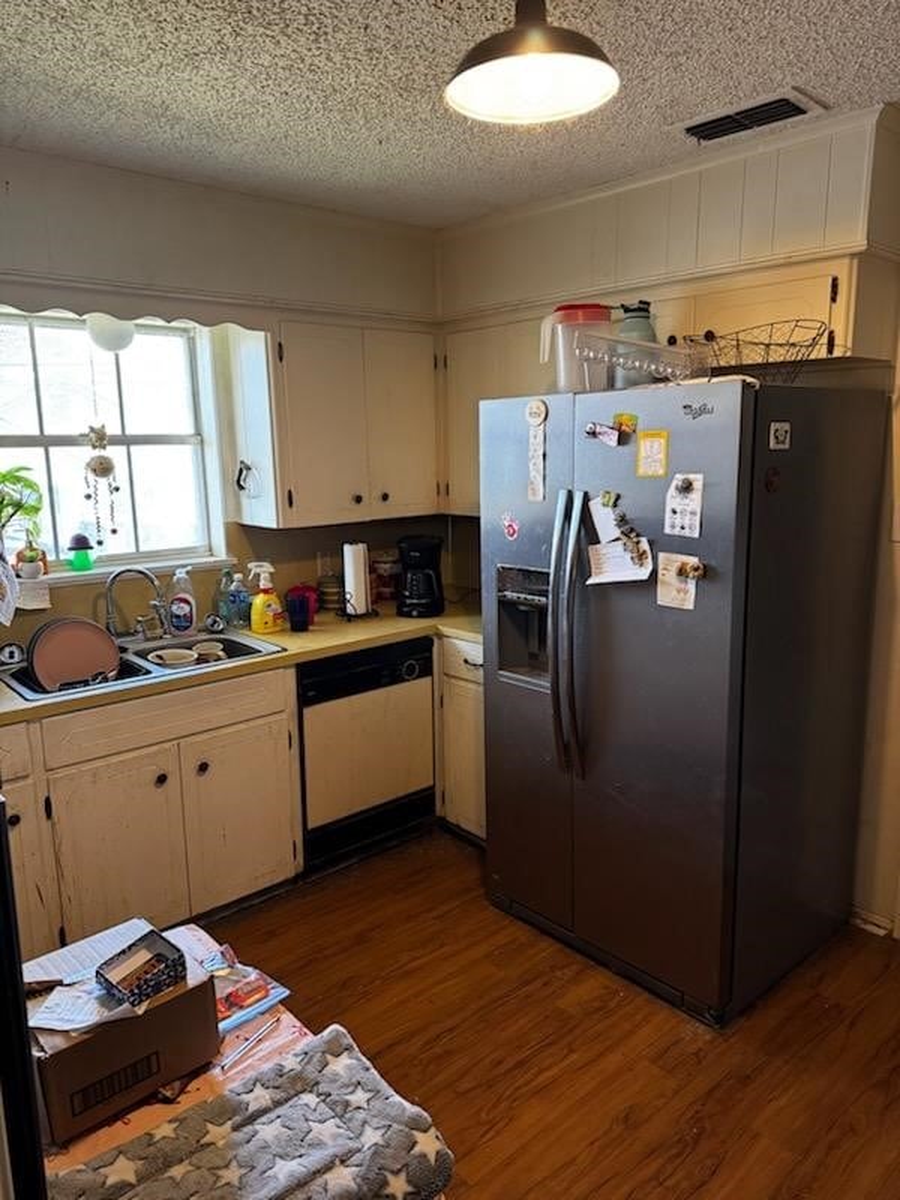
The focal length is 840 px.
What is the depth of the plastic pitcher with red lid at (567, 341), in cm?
264.1
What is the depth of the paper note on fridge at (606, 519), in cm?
233.4
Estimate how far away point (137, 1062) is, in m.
1.312
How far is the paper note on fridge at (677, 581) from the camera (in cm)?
220.1
